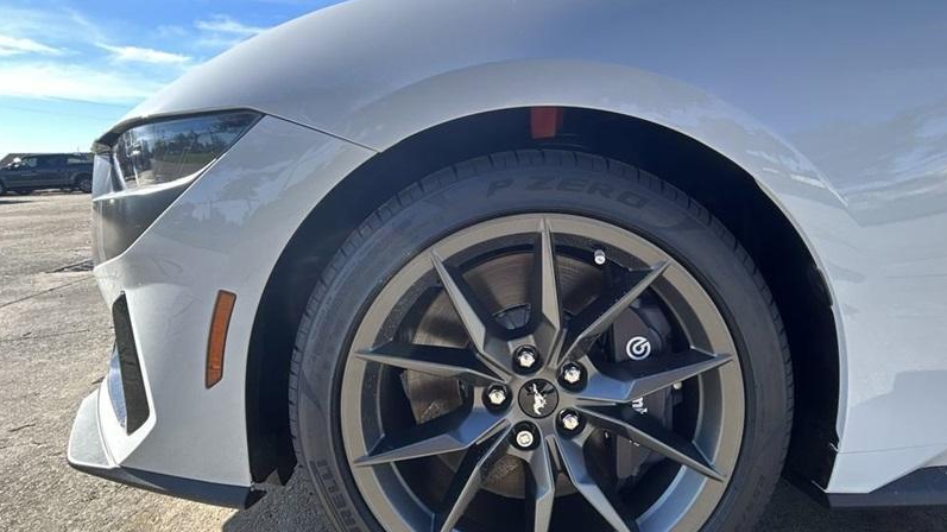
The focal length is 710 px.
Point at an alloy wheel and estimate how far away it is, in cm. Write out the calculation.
Pixel: (541, 407)
Edges: (340, 415), (742, 399)
Span in the image = √((742 − 340)² + (415 − 399)²) = 402 px
Actual span ≈ 55.9 cm
Depth = focal length × actual span ÷ span in the image = 710 × 55.9 ÷ 402 = 98.7 cm
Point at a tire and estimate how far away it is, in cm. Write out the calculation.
Pixel: (559, 458)
Edges: (292, 385), (789, 403)
Span in the image = √((789 − 292)² + (403 − 385)²) = 497 px
Actual span ≈ 68.3 cm
Depth = focal length × actual span ÷ span in the image = 710 × 68.3 ÷ 497 = 97.6 cm
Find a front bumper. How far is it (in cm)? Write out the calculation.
Pixel: (182, 314)
Edges: (134, 485), (277, 120)
Span in the image = √((277 − 134)² + (485 − 120)²) = 392 px
Actual span ≈ 53.2 cm
Depth = focal length × actual span ÷ span in the image = 710 × 53.2 ÷ 392 = 96.4 cm
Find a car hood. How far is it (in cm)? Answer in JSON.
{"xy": [487, 31], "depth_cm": 93.8}
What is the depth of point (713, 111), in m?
0.914
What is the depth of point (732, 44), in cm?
92.1
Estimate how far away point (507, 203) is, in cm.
94.4
